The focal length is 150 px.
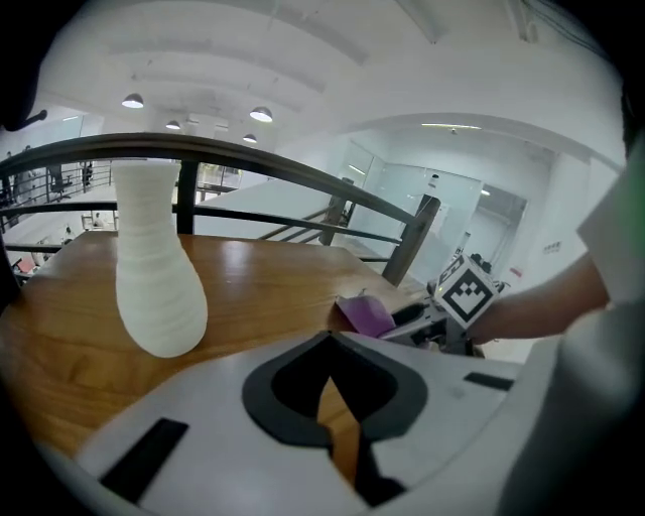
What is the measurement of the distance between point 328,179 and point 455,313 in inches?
24.83

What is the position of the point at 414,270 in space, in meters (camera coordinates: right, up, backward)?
(2.031, -0.310, -3.112)

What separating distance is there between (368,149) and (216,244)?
397.9 centimetres

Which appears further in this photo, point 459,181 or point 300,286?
point 459,181

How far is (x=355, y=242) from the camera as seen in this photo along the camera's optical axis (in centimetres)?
401.6

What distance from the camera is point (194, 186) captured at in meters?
0.383

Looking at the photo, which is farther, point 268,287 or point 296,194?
point 296,194

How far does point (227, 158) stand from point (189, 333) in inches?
20.14

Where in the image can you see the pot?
(156,262)

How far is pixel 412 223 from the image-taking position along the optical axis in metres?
1.165

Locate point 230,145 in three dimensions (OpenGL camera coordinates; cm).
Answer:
(-30.0, 35.7, -37.8)

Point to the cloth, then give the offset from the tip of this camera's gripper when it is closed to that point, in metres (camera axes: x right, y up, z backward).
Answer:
[365, 313], offset (0.070, -0.054, -0.160)

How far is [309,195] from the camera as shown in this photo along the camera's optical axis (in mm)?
2111

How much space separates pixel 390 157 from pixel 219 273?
4.419m

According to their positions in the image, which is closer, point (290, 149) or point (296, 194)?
point (296, 194)

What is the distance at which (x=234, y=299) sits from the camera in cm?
24.3

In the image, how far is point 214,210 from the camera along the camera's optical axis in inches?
18.31

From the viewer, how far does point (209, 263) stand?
29.9 centimetres

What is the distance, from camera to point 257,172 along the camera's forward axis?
47.4cm
